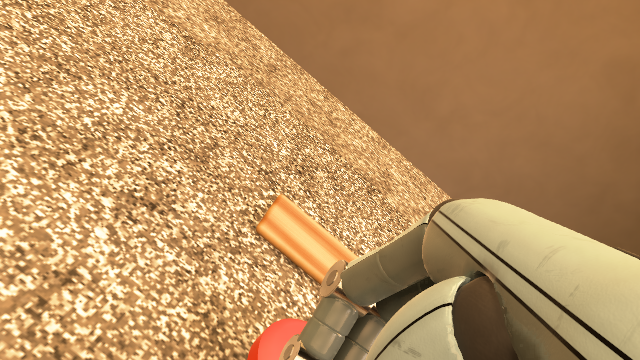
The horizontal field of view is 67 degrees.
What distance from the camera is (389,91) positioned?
3700 mm

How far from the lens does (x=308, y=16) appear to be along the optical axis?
3.619 metres

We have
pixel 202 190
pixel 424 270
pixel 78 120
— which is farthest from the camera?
pixel 202 190

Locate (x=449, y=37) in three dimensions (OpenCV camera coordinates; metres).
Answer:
(0.929, -1.022, 3.488)

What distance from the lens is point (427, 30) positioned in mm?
3499

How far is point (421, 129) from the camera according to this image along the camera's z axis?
3756 millimetres

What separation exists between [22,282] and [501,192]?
3.846 m

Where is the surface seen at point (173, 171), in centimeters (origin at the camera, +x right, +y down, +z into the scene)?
(-15.8, -0.9, 52.5)

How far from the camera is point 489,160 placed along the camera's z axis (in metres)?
3.742

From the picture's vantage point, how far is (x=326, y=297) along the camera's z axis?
19.0 centimetres

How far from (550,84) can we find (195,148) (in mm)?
3457

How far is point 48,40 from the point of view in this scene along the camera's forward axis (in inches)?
21.60

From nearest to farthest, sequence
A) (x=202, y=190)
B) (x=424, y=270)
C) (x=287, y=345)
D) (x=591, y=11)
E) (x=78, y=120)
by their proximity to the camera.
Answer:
(x=424, y=270) < (x=287, y=345) < (x=78, y=120) < (x=202, y=190) < (x=591, y=11)

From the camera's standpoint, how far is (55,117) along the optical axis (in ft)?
1.519

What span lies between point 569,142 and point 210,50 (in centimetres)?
340.2

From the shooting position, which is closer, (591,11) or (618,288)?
(618,288)

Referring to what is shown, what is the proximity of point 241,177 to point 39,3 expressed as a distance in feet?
1.061

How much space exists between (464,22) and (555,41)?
2.077ft

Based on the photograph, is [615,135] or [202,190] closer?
[202,190]

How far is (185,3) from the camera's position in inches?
37.55

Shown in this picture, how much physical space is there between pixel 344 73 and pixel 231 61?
291.1 centimetres

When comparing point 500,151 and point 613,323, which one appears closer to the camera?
point 613,323

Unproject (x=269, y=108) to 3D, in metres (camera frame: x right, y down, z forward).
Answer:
(-0.088, -0.124, 0.844)
